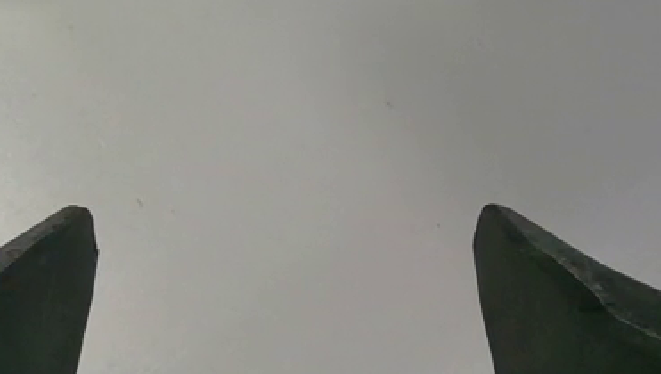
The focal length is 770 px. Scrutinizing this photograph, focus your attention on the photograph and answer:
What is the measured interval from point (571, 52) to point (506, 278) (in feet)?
0.558

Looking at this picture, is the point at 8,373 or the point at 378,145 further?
the point at 378,145

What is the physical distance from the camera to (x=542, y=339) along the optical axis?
0.375 feet

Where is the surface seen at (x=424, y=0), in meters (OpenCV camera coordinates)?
(0.033, -0.066, 0.269)

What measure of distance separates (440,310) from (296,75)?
0.337 feet

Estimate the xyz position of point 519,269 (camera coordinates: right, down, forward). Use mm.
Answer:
(30, 13, 124)

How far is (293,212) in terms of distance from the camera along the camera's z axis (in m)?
0.278

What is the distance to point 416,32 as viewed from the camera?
0.888 ft

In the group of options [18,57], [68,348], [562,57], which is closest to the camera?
[68,348]

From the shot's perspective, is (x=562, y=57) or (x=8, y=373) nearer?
(x=8, y=373)

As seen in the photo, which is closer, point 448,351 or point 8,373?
point 8,373

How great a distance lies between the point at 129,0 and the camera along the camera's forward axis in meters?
0.258

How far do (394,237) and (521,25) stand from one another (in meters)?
0.089

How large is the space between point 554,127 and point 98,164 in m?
0.165

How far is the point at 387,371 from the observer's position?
294 mm

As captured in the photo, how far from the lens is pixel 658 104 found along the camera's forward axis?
285 mm

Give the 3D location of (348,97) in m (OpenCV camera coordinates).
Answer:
(0.006, -0.032, 0.272)

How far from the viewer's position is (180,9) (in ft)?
0.855

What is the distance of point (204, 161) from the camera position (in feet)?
0.890

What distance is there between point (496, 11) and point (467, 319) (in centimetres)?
11.4

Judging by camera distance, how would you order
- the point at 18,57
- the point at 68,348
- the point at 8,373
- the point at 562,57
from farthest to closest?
the point at 562,57
the point at 18,57
the point at 68,348
the point at 8,373

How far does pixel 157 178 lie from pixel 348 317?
0.087 meters

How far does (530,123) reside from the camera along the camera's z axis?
0.281 m
